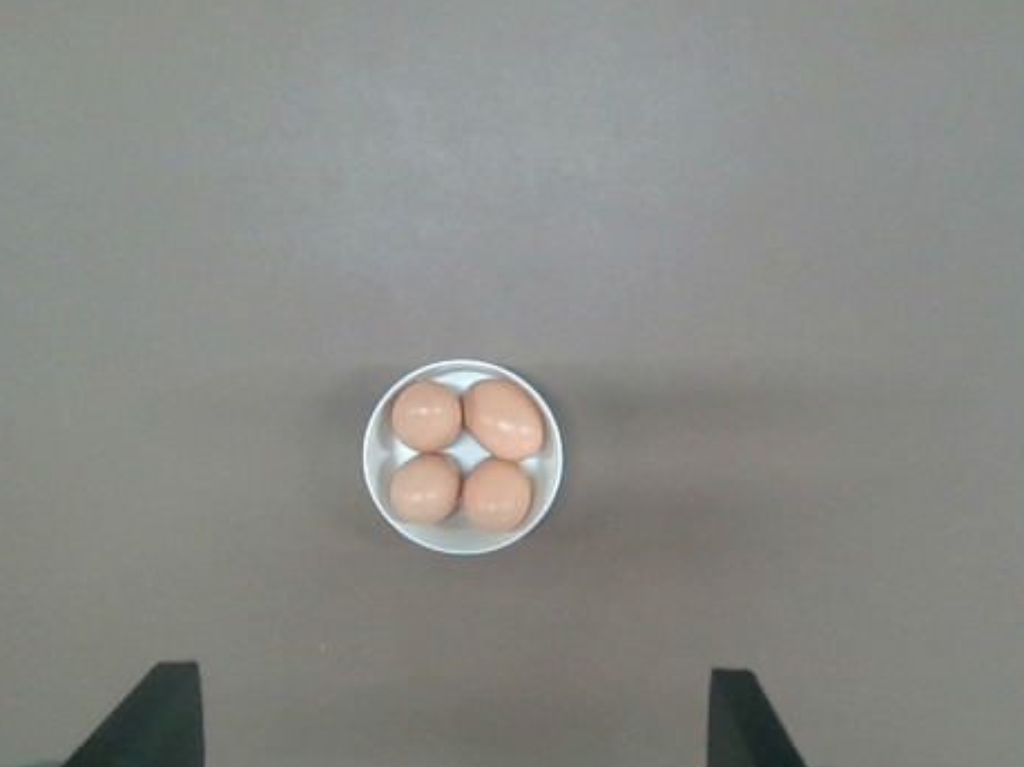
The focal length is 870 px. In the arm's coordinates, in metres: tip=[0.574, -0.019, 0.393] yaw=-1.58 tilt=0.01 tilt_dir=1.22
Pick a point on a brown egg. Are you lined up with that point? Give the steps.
Brown egg: at (503, 418)
Going straight down, the gripper lands at: (503, 408)
Error right in the image ≈ 0.000 m
Error up in the image ≈ -0.006 m
Image right, in the arm's axes = (cos(yaw), sin(yaw)) = (cos(-1.58), sin(-1.58)) = (-0.009, -1.000)
Image up, in the arm's axes = (-sin(yaw), cos(yaw)) = (1.000, -0.009)
Move = error right × image right + error up × image up = 0.000 × (-0.009, -1.000) + (-0.006) × (1.000, -0.009) = (-0.006, 0.000) m
Goal = tip + move = (0.574, -0.019) + (-0.006, 0.000) = (0.568, -0.019) m
Length of the move = √((-0.006)² + 0.000²) = 0.006 m
Lined up (within 0.02 m)? 0.006 < 0.02, so yes
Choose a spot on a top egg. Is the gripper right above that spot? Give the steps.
Top egg: at (429, 406)
Going straight down, the gripper lands at: (503, 408)
Error right in the image ≈ -0.043 m
Error up in the image ≈ 0.003 m
Image right, in the arm's axes = (cos(yaw), sin(yaw)) = (cos(-1.58), sin(-1.58)) = (-0.009, -1.000)
Image up, in the arm's axes = (-sin(yaw), cos(yaw)) = (1.000, -0.009)
Move = error right × image right + error up × image up = -0.043 × (-0.009, -1.000) + 0.003 × (1.000, -0.009) = (0.003, 0.043) m
Goal = tip + move = (0.574, -0.019) + (0.003, 0.043) = (0.577, 0.024) m
Length of the move = √(0.003² + 0.043²) = 0.043 m
Lined up (within 0.02 m)? 0.043 ≥ 0.02, so no
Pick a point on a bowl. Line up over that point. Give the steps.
Bowl: at (384, 451)
Going straight down, the gripper lands at: (503, 408)
Error right in the image ≈ -0.074 m
Error up in the image ≈ -0.028 m
Image right, in the arm's axes = (cos(yaw), sin(yaw)) = (cos(-1.58), sin(-1.58)) = (-0.009, -1.000)
Image up, in the arm's axes = (-sin(yaw), cos(yaw)) = (1.000, -0.009)
Move = error right × image right + error up × image up = -0.074 × (-0.009, -1.000) + (-0.028) × (1.000, -0.009) = (-0.027, 0.074) m
Goal = tip + move = (0.574, -0.019) + (-0.027, 0.074) = (0.547, 0.055) m
Length of the move = √((-0.027)² + 0.074²) = 0.079 m
Lined up already (within 0.02 m)? 0.079 ≥ 0.02, so no
